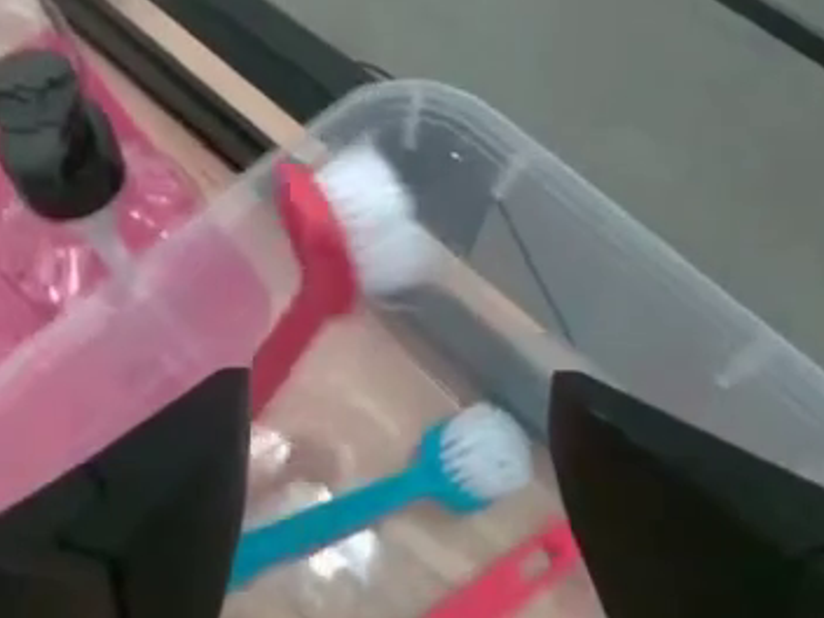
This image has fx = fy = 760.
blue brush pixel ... <385, 490>
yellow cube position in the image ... Not in view.
